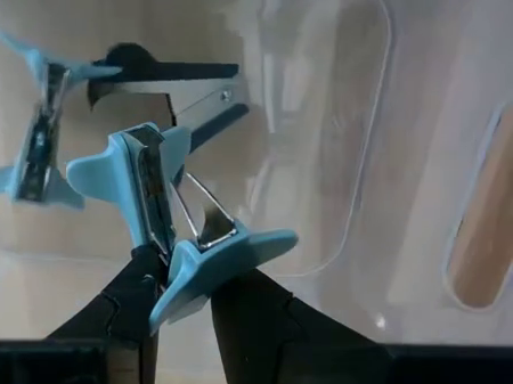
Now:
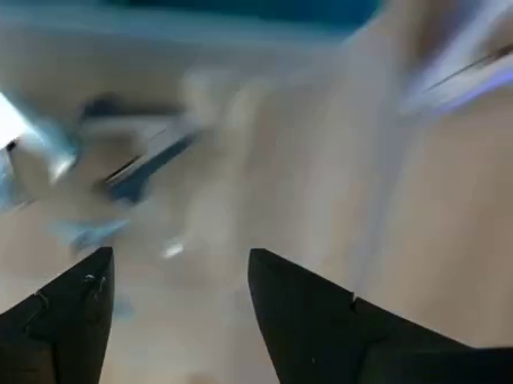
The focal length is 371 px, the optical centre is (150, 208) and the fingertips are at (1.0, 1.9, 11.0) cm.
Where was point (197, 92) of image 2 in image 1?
[247, 42]
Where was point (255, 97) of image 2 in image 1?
[332, 36]
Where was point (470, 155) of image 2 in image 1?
out of view
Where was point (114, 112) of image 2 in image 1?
[137, 68]
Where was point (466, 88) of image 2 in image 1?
out of view
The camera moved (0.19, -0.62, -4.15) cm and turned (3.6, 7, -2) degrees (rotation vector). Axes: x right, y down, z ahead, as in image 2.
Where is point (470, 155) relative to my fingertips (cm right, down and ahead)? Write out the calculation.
Match in image 1: out of view, so can't triangulate
Depth by eye: about 19.1 cm
Right of the camera: about 16.7 cm
Down from the camera: about -2.8 cm
Offset = (right, down, depth) - fingertips = (16.7, -2.8, 19.1) - (1.0, 1.9, 11.0) = (15.7, -4.7, 8.1) cm
Between the fingers? no
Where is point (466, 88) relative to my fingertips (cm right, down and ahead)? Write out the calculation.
Match in image 1: out of view, so can't triangulate
Depth by eye: about 16.8 cm
Right of the camera: about 14.5 cm
Down from the camera: about -5.5 cm
Offset = (right, down, depth) - fingertips = (14.5, -5.5, 16.8) - (1.0, 1.9, 11.0) = (13.5, -7.4, 5.8) cm
Between the fingers? no
